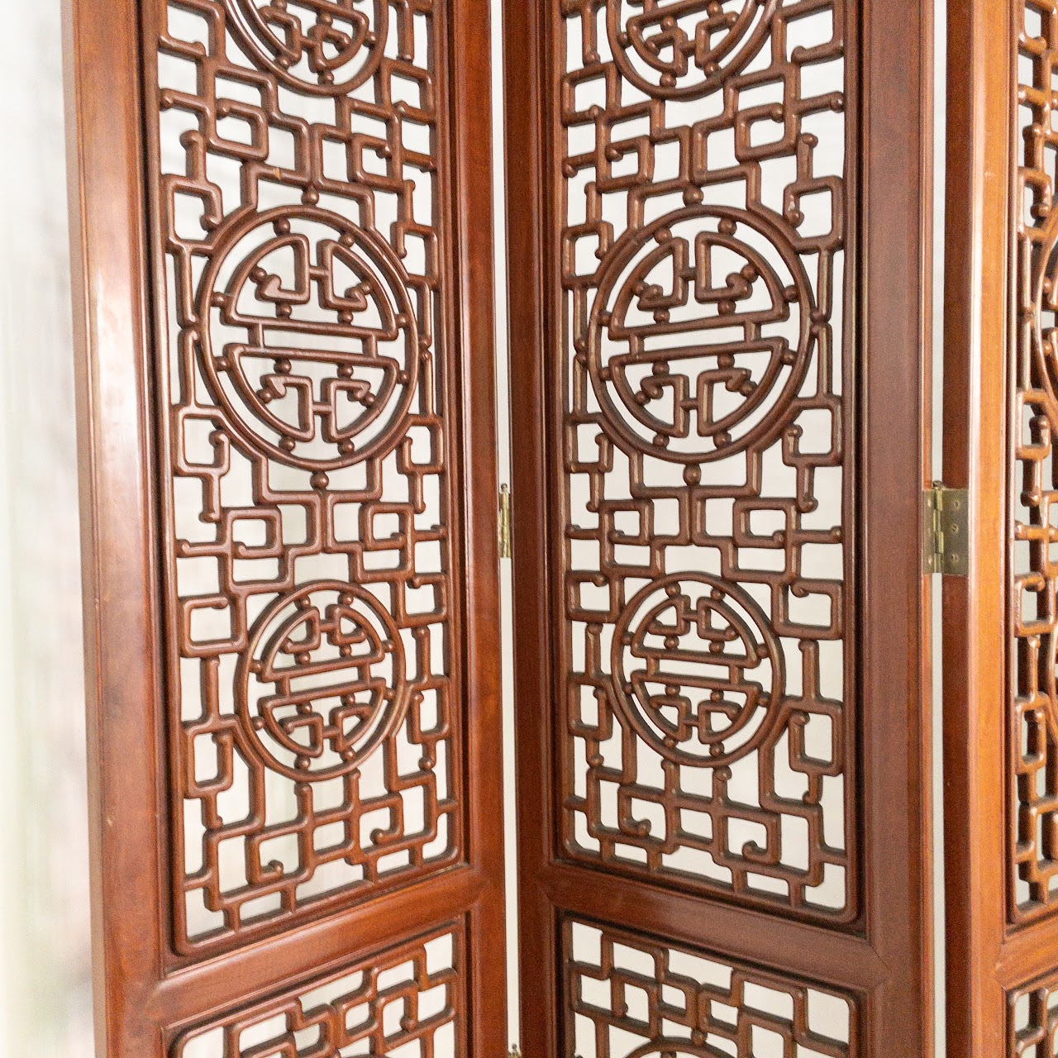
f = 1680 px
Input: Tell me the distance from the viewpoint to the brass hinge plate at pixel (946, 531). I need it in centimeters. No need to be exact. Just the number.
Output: 115
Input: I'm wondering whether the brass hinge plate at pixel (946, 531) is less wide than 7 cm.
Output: yes
